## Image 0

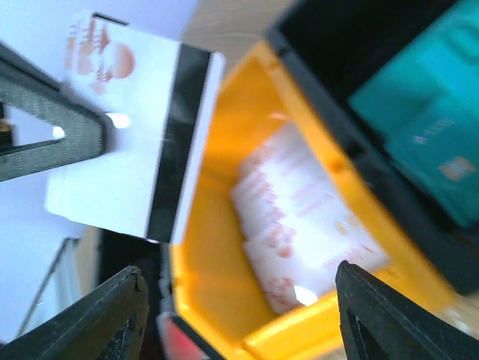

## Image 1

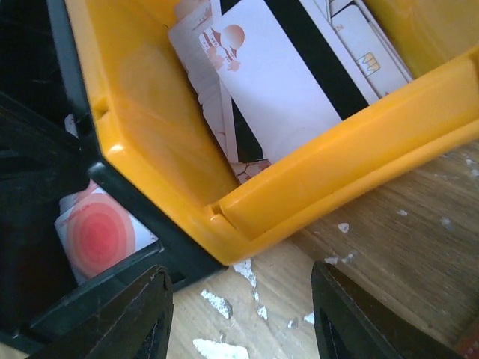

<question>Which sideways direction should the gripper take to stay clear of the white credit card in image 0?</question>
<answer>right</answer>
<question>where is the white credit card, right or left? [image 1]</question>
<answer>right</answer>
